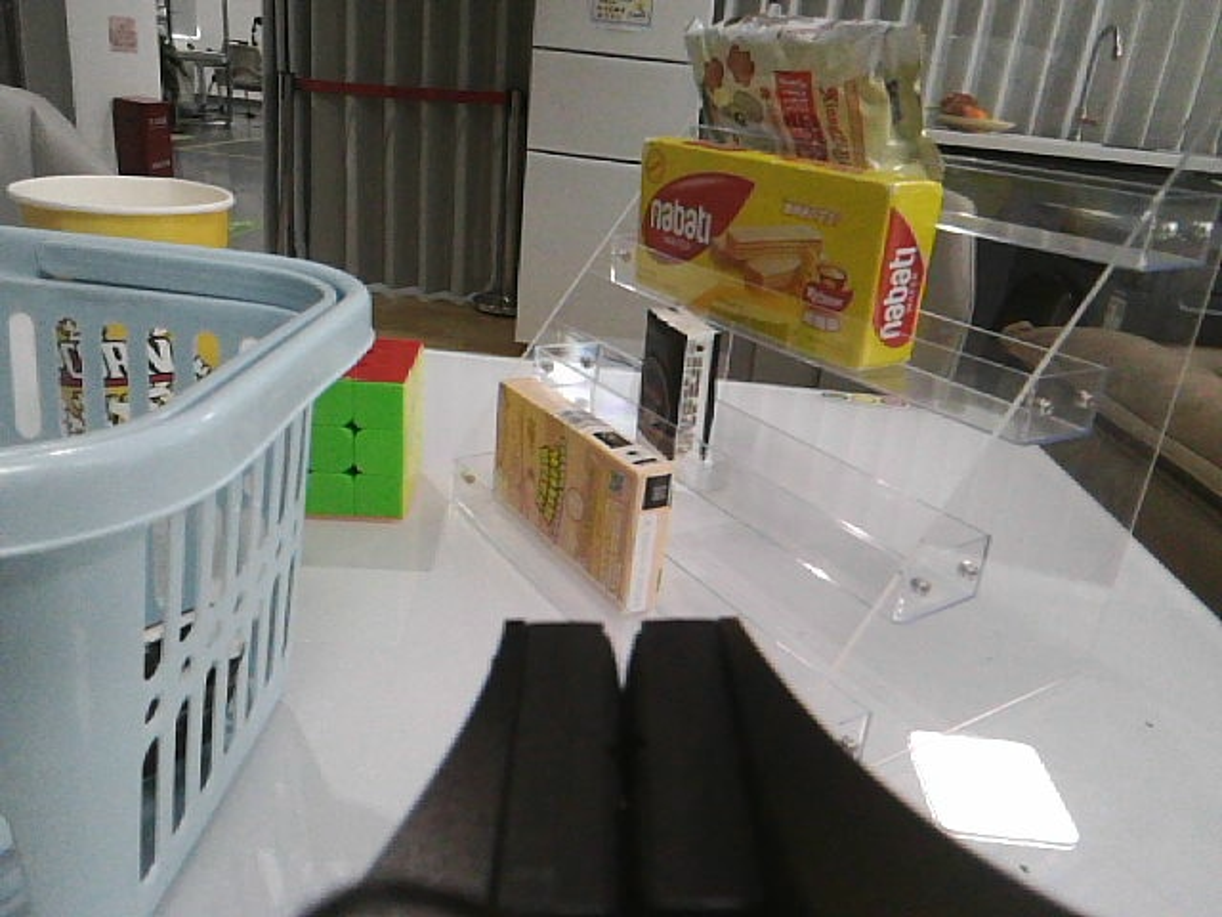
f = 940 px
Prompt: Would you say the yellow box at pixel (804, 253) is wider than 6 centimeters?
[A] Yes
[B] No
Response: A

Prompt: Keeping the basket at pixel (149, 526) where it is, which way must the yellow box at pixel (804, 253) be moved to reach it, right or left?
[A] left
[B] right
Response: A

Prompt: Is the basket at pixel (149, 526) closer to the camera or farther from it than the yellow box at pixel (804, 253)?
[A] closer
[B] farther
Response: A

Prompt: For the tan box at pixel (592, 488) to end up at the yellow box at pixel (804, 253), does it shift right or left?
[A] left
[B] right
Response: B

Prompt: camera-relative depth of the basket at pixel (149, 526) versus the tan box at pixel (592, 488): closer or farther?
[A] closer
[B] farther
Response: A

Prompt: In image coordinates, must the yellow box at pixel (804, 253) move up or down to reach the tan box at pixel (592, 488)?
[A] up
[B] down
Response: B

Prompt: which way does the yellow box at pixel (804, 253) move in the image to get to the basket at pixel (149, 526), up or down?
[A] up
[B] down
Response: B

